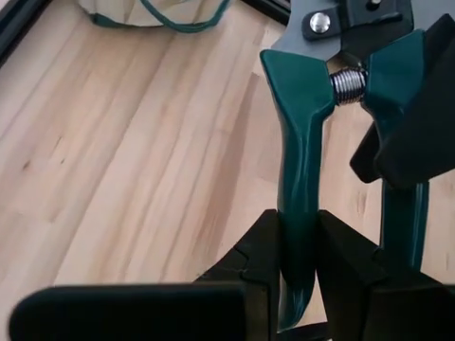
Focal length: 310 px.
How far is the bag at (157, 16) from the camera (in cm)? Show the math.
True size: about 15.8 cm
Opposite edges: (91, 16), (221, 16)
Size in the image = 221 - 91 = 130 px
Distance = focal length * true size / size in the image = 310 * 15.8 / 130 = 37.7 cm
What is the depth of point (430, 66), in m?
0.089
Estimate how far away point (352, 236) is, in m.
0.081
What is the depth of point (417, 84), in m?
0.089
